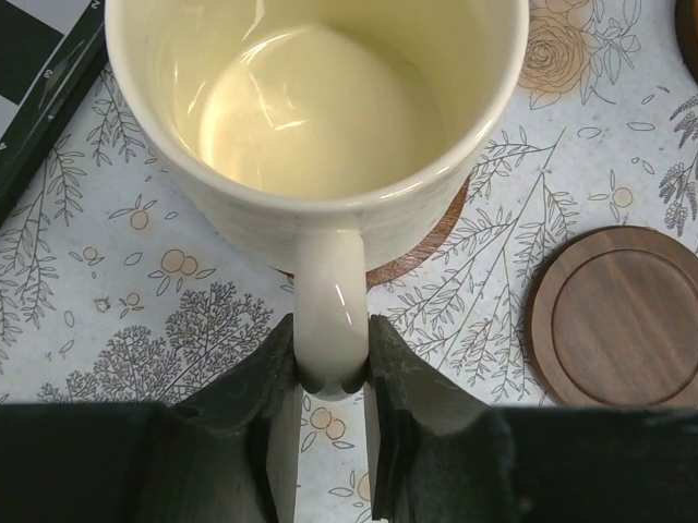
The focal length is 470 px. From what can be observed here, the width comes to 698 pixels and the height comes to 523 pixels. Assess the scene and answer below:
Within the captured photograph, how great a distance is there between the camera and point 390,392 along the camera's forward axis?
0.082 metres

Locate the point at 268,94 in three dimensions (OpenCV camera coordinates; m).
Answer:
(-0.025, -0.052, 0.145)

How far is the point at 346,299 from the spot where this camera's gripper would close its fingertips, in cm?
4.8

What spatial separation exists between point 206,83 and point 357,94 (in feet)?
0.148

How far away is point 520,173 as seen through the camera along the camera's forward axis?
0.705 ft

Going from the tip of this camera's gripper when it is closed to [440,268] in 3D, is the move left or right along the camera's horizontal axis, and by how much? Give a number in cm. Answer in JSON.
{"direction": "right", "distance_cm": 4.4}

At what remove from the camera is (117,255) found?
20.9cm

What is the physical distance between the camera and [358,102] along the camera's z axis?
14.5cm

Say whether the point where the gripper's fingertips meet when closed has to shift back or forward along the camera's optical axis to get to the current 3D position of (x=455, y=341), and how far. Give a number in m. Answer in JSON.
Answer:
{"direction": "forward", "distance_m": 0.060}

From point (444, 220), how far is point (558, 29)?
0.357 feet

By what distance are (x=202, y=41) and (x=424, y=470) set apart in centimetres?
12.3

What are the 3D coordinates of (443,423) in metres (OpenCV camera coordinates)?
(0.013, 0.022, 0.064)

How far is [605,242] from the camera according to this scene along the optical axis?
0.207 meters

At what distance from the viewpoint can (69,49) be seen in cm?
19.5

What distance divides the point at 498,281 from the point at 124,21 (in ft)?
0.563

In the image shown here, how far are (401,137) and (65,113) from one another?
0.153 m

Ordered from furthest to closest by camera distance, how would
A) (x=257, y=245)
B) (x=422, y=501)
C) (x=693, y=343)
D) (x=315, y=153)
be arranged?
(x=693, y=343) > (x=315, y=153) > (x=257, y=245) > (x=422, y=501)

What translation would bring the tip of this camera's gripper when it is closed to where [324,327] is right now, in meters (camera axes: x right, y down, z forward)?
(-0.003, -0.006, -0.046)

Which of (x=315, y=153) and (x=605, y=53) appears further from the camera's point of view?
(x=605, y=53)

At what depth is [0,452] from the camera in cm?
3.1

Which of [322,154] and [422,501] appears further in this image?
[322,154]

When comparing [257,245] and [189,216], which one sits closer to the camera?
[257,245]

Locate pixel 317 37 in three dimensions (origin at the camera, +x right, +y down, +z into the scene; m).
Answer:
(-0.010, -0.070, 0.146)

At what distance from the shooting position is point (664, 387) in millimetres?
204

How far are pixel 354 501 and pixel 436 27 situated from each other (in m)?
0.186

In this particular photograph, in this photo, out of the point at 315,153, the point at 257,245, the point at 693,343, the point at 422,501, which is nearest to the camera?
the point at 422,501

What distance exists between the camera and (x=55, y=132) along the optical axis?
7.93 inches
